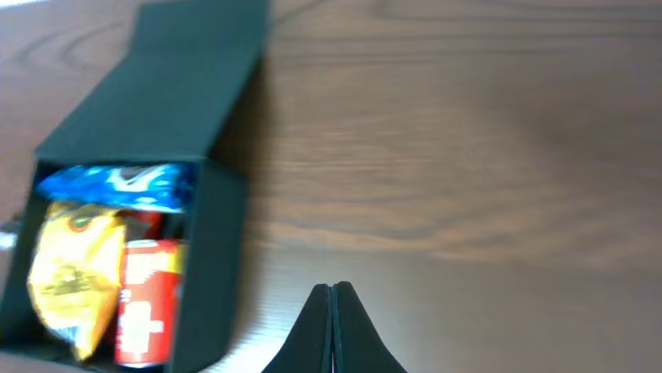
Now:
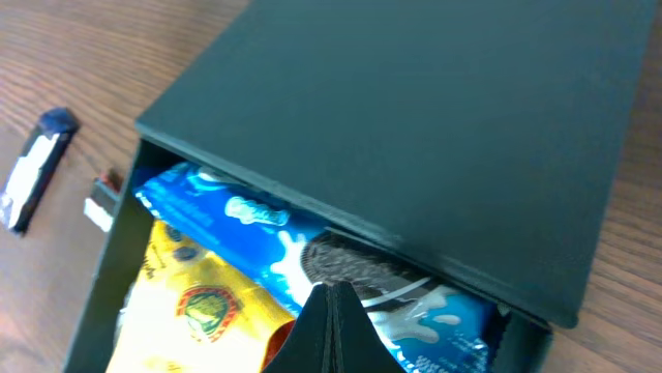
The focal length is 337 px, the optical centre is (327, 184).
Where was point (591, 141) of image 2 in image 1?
[221, 110]
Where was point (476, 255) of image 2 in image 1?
[177, 152]
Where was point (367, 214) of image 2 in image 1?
[142, 153]
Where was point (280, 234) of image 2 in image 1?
[110, 172]
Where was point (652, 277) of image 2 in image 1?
[285, 164]
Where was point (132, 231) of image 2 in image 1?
[37, 210]
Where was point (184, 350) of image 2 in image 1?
[71, 242]
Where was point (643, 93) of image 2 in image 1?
[271, 96]
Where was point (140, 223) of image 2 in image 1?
[41, 205]
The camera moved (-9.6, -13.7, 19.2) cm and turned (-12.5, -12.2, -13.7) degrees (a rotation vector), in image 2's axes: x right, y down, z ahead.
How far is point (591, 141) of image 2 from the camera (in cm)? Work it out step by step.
Match in image 1: (221, 110)
Lens distortion: small
Corrected for the turn = (221, 110) rotated by (12.5, 12.2, 13.7) degrees = (320, 17)
Disparity in x = 320 - 591 = -271 px
Pixels from centre = 320 - 327 = -7 px
Depth = (focal length * move right - pixels from centre * move ahead) / disparity = (337 * (-9.6) - (-7) * 19.2) / (-271) = (-3235.2 - (-134.4)) / (-271) = -3100.8 / (-271) = 11.4 cm
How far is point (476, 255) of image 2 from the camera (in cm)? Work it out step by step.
Match in image 1: (177, 152)
Lens distortion: small
Corrected for the turn = (177, 152) rotated by (12.5, 12.2, 13.7) degrees = (271, 54)
Disparity in x = 271 - 476 = -205 px
Pixels from centre = 271 - 327 = -56 px
Depth = (focal length * move right - pixels from centre * move ahead) / disparity = (337 * (-9.6) - (-56) * 19.2) / (-205) = (-3235.2 - (-1075.2)) / (-205) = -2160 / (-205) = 10.5 cm
